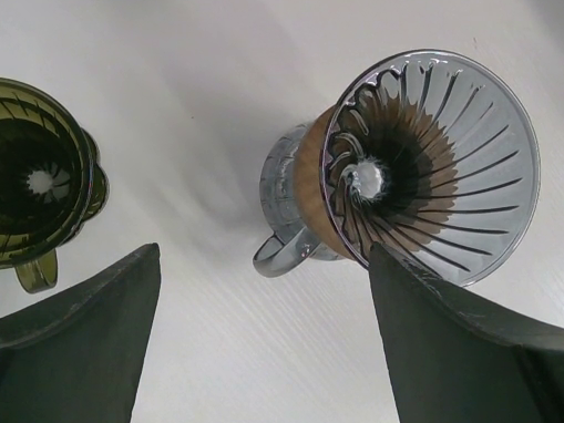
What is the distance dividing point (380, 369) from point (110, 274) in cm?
30.3

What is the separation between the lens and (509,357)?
0.06 m

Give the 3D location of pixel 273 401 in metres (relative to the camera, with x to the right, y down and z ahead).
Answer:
(-0.007, 0.151, 0.346)

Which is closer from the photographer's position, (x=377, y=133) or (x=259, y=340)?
(x=377, y=133)

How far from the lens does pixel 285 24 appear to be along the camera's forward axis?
345 millimetres

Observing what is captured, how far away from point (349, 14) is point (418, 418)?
0.33 meters

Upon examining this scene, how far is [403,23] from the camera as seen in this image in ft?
1.20

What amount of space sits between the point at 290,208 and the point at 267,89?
0.10m

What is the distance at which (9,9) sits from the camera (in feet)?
0.99

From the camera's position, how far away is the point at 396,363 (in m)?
0.12

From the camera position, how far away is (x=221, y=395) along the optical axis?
1.106 feet

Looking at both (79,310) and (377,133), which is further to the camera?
(377,133)

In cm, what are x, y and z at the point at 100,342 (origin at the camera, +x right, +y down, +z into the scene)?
(-4.1, 3.0, 9.7)

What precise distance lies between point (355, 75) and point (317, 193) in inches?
6.21

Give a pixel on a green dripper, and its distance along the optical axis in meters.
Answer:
[1, 169], 0.285 meters

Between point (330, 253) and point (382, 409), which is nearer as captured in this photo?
point (330, 253)

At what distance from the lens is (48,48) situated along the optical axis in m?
0.31

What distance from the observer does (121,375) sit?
0.11 metres
